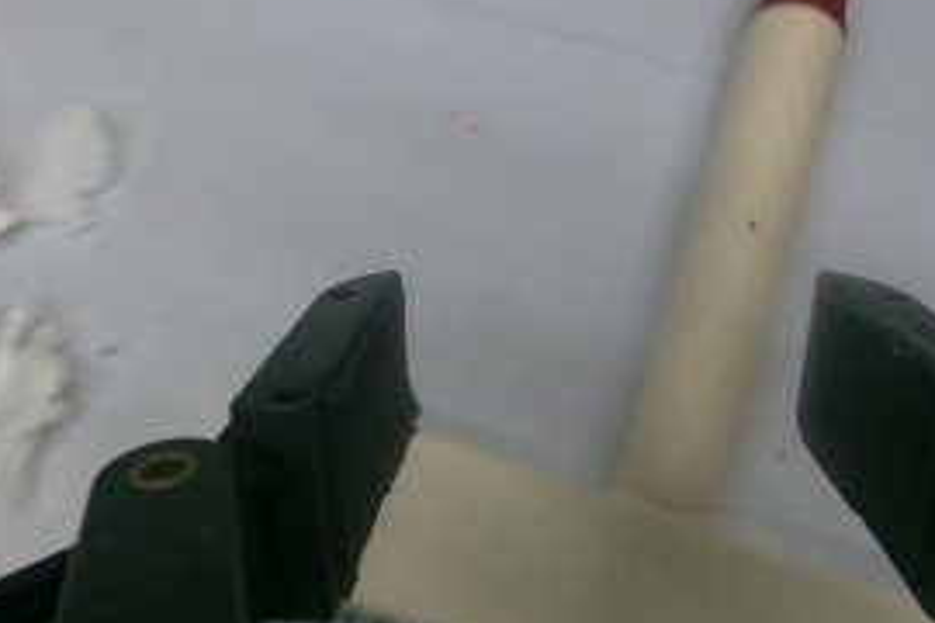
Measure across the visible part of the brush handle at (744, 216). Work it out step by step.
Physical span ~ 2.0 cm
Opposite edges: (702, 204), (792, 230)
Span in the image = sqrt((792 - 702)**2 + (230 - 204)**2) = 94 px
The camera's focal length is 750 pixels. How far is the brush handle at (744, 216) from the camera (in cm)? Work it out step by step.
Depth = focal length * physical span / span in the image = 750 * 2.0 / 94 = 16.0 cm
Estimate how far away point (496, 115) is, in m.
0.178
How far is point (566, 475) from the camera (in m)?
0.149
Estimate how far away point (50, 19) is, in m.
0.184
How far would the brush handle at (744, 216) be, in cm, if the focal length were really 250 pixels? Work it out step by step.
Depth = focal length * physical span / span in the image = 250 * 2.0 / 94 = 5.3 cm
